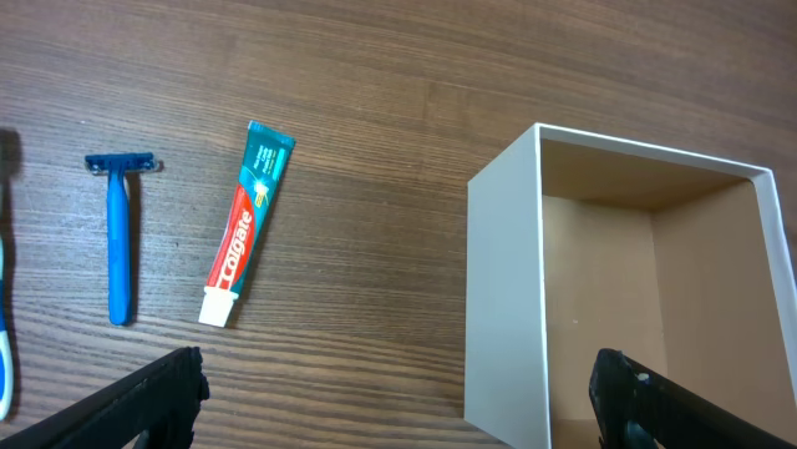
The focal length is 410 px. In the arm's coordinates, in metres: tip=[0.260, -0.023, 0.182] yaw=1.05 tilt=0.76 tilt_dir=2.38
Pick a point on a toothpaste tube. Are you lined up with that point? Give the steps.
Toothpaste tube: at (269, 145)
Going straight down, the gripper lands at: (333, 348)
Error right in the picture ≈ -0.055 m
Error up in the picture ≈ 0.142 m
Picture right, in the arm's axes = (cos(yaw), sin(yaw)) = (cos(1.05), sin(1.05)) = (0.498, 0.867)
Picture up, in the arm's axes = (-sin(yaw), cos(yaw)) = (-0.867, 0.498)
Move = error right · picture right + error up · picture up = -0.055 · (0.498, 0.867) + 0.142 · (-0.867, 0.498) = (-0.151, 0.023) m
Target = tip + move = (0.260, -0.023) + (-0.151, 0.023) = (0.109, 0.000) m
Distance to move = √((-0.151)² + 0.023²) = 0.153 m
Lined up (within 0.02 m)? 0.153 ≥ 0.02, so no
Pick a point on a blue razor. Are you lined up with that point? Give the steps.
Blue razor: at (103, 164)
Going straight down, the gripper lands at: (333, 348)
Error right in the picture ≈ -0.159 m
Error up in the picture ≈ 0.115 m
Picture right, in the arm's axes = (cos(yaw), sin(yaw)) = (cos(1.05), sin(1.05)) = (0.498, 0.867)
Picture up, in the arm's axes = (-sin(yaw), cos(yaw)) = (-0.867, 0.498)
Move = error right · picture right + error up · picture up = -0.159 · (0.498, 0.867) + 0.115 · (-0.867, 0.498) = (-0.179, -0.081) m
Target = tip + move = (0.260, -0.023) + (-0.179, -0.081) = (0.081, -0.104) m
Distance to move = √((-0.179)² + (-0.081)²) = 0.196 m
Lined up (within 0.02 m)? 0.196 ≥ 0.02, so no
